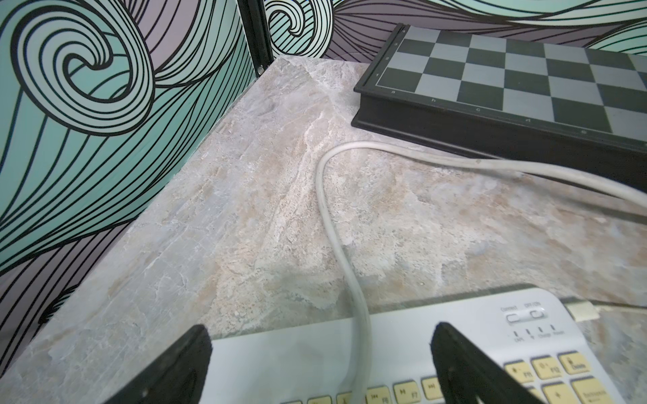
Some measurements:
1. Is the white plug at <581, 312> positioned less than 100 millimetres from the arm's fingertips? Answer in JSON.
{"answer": false}
